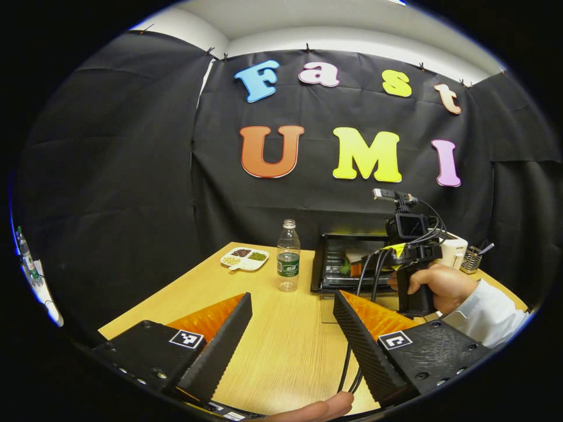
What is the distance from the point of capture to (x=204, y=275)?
0.51 meters

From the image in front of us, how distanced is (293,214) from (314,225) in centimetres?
11.1

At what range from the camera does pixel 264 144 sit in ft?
2.74

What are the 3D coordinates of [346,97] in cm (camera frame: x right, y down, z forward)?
(31.8, -66.5, 75.1)

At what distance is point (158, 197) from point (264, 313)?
26.77 inches

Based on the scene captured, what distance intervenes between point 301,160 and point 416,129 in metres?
0.65

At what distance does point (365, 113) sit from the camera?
0.75 m

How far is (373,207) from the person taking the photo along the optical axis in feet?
2.51

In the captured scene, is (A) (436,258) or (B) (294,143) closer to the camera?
(A) (436,258)

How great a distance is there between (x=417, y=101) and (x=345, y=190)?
30.77 inches

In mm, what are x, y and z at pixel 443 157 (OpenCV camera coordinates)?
(795, -316, 637)

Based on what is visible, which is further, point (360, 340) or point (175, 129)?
point (175, 129)

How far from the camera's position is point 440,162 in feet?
2.12

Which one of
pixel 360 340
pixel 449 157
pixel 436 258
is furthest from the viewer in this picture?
pixel 449 157

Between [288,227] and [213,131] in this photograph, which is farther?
[213,131]

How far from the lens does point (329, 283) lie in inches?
17.33

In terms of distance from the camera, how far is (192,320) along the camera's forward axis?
0.286 feet

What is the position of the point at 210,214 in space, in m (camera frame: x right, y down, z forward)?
(-0.361, 0.017, 0.908)

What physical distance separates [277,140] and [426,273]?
2.709ft

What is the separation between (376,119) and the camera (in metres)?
0.75

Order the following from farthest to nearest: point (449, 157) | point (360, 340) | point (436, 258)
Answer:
1. point (449, 157)
2. point (436, 258)
3. point (360, 340)

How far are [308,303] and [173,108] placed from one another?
1.03 m

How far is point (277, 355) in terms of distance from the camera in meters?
0.23
